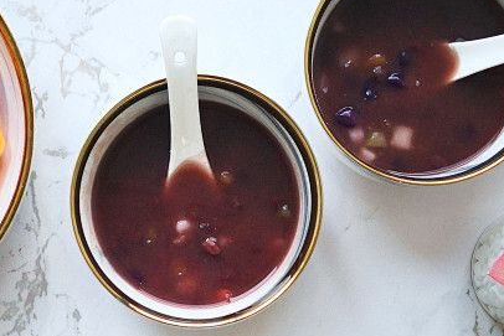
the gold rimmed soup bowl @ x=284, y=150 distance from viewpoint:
570 millimetres.
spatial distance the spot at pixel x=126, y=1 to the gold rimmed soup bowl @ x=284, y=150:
115 millimetres.
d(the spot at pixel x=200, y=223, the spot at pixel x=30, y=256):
92 millimetres.
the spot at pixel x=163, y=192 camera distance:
572 millimetres.
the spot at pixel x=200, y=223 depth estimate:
571 millimetres.
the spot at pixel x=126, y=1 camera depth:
601 millimetres.
